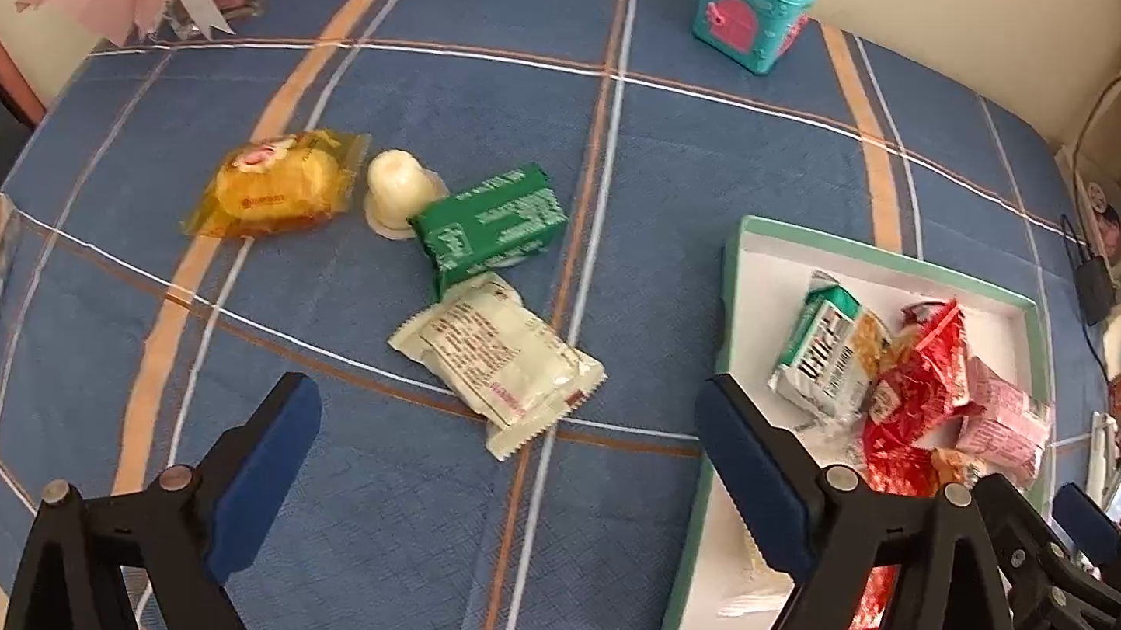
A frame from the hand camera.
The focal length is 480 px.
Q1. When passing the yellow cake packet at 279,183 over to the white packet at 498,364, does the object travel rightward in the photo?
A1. Yes.

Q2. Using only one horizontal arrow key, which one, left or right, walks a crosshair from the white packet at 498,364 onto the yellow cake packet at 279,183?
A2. Left.

